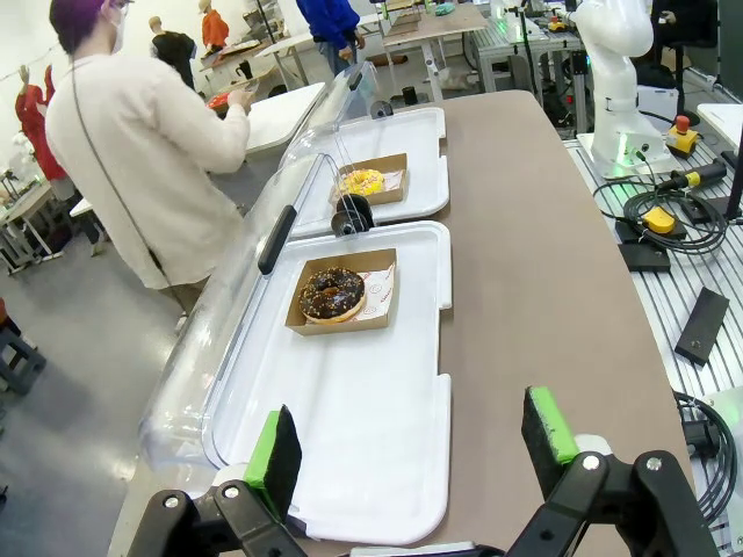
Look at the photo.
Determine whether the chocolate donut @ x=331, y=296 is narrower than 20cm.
Yep
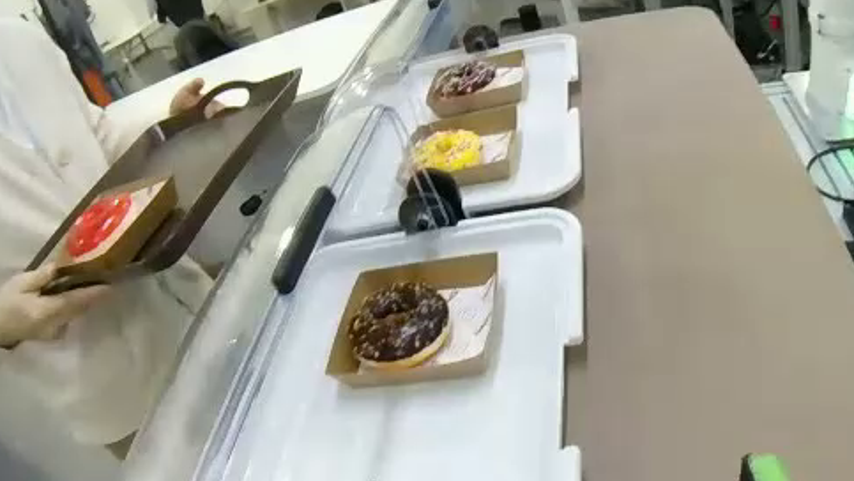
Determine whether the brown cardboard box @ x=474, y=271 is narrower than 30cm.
Yep
